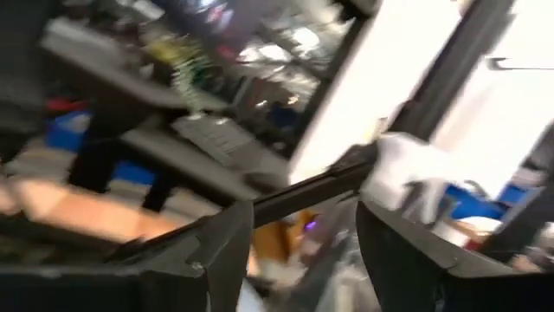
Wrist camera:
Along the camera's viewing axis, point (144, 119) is 48 centimeters out.
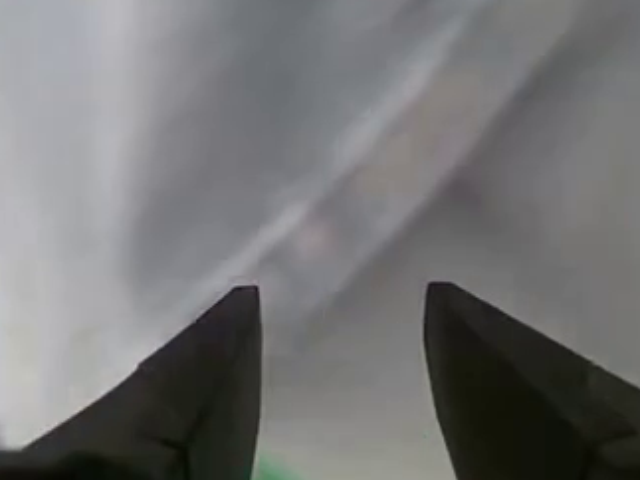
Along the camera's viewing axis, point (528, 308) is 18 centimeters out.
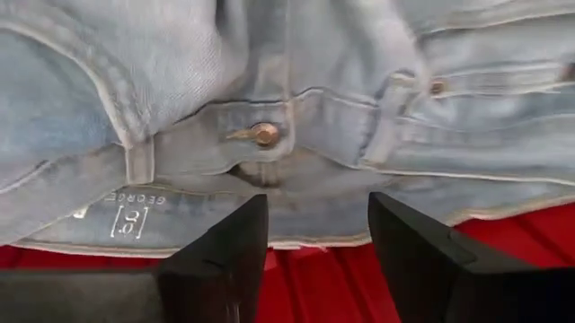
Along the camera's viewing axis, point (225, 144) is 15 centimeters out.
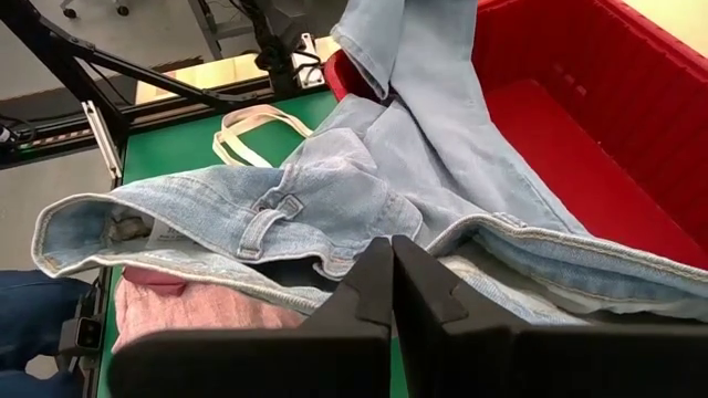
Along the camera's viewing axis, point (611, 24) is 54 centimeters out.
